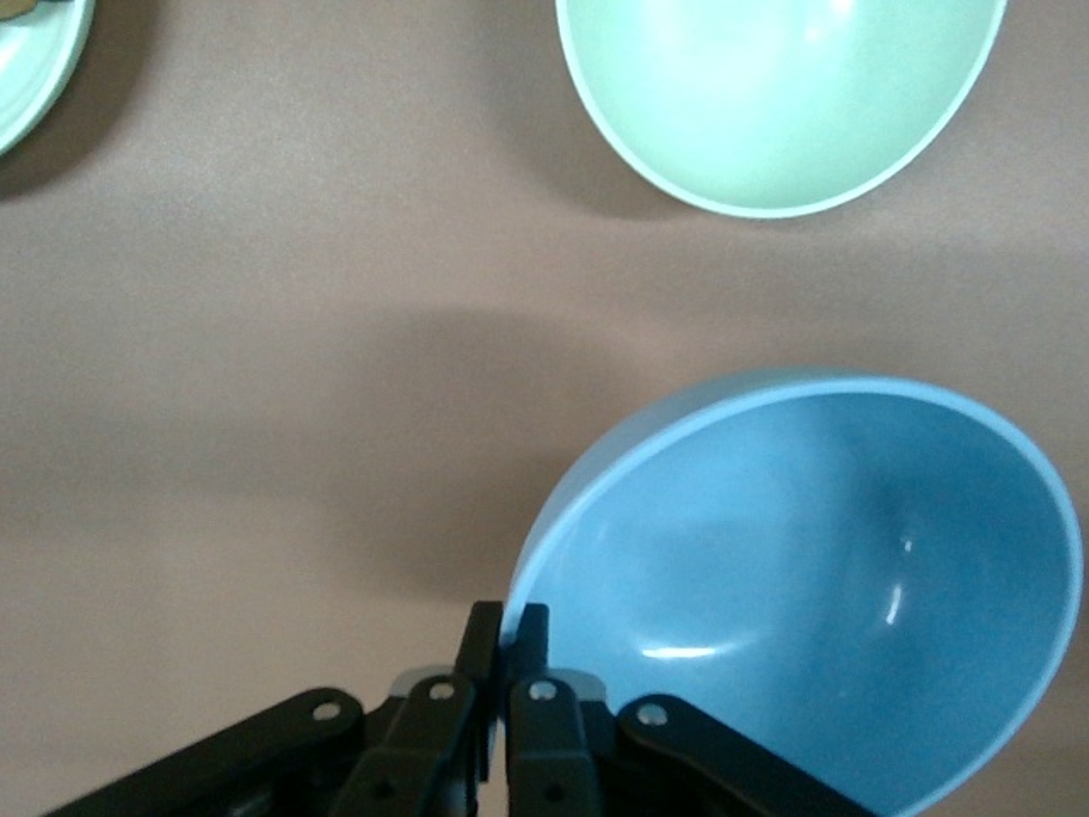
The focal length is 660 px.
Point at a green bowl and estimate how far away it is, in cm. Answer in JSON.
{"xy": [761, 109], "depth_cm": 24.2}
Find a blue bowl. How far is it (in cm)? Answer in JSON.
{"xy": [829, 557], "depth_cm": 18.8}
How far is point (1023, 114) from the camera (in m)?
0.255
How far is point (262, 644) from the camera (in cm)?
31.5
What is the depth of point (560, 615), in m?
0.181
